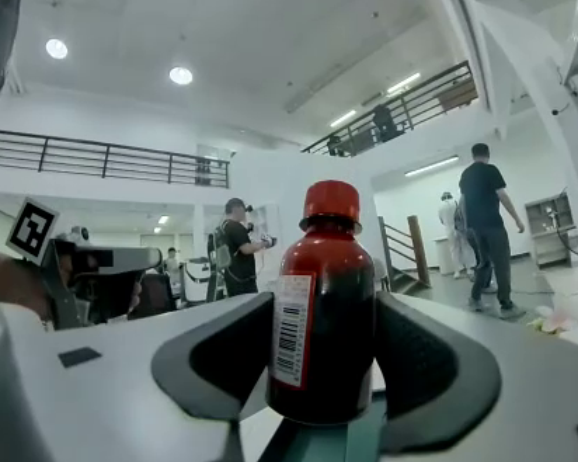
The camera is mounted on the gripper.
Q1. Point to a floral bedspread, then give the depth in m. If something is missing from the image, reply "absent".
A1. absent

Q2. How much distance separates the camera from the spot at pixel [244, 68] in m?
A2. Estimated at 4.72 metres.

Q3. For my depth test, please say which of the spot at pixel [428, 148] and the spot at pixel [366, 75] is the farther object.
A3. The spot at pixel [366, 75], I'd say.

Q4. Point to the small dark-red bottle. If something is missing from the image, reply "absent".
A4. [326, 318]

